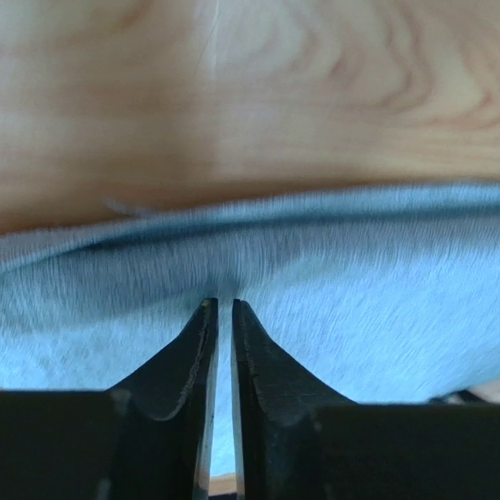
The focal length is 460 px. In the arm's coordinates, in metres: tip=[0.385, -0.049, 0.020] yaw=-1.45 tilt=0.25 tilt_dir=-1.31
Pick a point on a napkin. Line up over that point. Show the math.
Napkin: at (362, 280)
Spot straight below the gripper: (218, 289)
Gap right in the picture ≈ 0.047 m
Gap up in the picture ≈ 0.005 m
Picture right, in the arm's axes = (cos(yaw), sin(yaw)) = (cos(-1.45), sin(-1.45)) = (0.121, -0.993)
Picture up, in the arm's axes = (-sin(yaw), cos(yaw)) = (0.993, 0.121)
Move = gap right × picture right + gap up × picture up = 0.047 × (0.121, -0.993) + 0.005 × (0.993, 0.121) = (0.011, -0.046) m
New position = tip + move = (0.385, -0.049) + (0.011, -0.046) = (0.396, -0.095) m
Length of the move = √(0.011² + (-0.046)²) = 0.047 m
Lined up before the move (within 0.02 m)? 0.047 ≥ 0.02, so no
